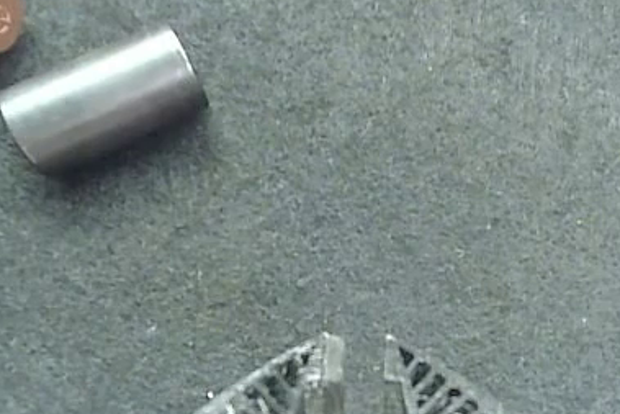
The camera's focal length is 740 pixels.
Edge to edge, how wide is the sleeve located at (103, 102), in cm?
1.8
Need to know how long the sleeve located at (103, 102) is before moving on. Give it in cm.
3.6
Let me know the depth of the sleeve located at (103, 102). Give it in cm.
14.5
